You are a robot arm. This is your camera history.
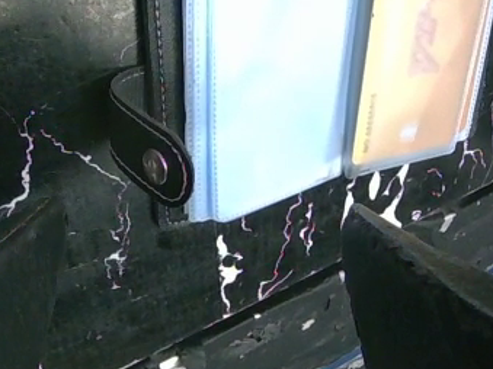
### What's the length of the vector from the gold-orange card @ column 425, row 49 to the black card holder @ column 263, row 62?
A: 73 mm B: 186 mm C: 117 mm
A: 73 mm

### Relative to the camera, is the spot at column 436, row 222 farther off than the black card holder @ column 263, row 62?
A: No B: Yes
B: Yes

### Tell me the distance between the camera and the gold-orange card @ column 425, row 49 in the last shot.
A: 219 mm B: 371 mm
A: 219 mm

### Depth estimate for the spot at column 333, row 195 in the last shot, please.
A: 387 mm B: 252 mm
B: 252 mm

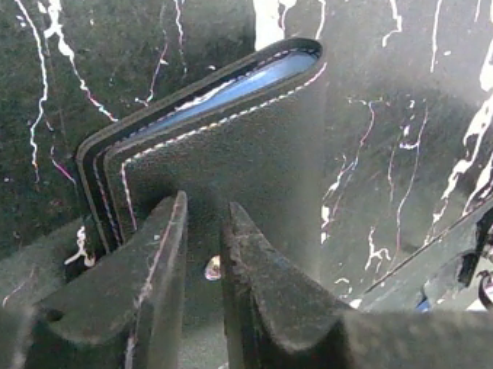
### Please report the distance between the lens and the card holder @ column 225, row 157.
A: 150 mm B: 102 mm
A: 150 mm

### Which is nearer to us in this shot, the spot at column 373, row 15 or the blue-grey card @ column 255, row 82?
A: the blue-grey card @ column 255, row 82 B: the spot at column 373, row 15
A: the blue-grey card @ column 255, row 82

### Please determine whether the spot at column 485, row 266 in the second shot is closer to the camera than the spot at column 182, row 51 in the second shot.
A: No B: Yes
A: No

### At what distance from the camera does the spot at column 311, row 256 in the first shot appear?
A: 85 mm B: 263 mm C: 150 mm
B: 263 mm

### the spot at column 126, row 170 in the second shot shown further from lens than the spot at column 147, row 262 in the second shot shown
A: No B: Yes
B: Yes

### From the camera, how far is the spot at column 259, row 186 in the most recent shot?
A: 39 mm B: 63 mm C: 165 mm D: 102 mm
C: 165 mm

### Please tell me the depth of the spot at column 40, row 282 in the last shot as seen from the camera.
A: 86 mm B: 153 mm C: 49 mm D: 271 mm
B: 153 mm

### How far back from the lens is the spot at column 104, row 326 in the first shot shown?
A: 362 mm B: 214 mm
B: 214 mm

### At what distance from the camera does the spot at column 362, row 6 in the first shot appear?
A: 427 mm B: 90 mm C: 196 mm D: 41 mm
C: 196 mm

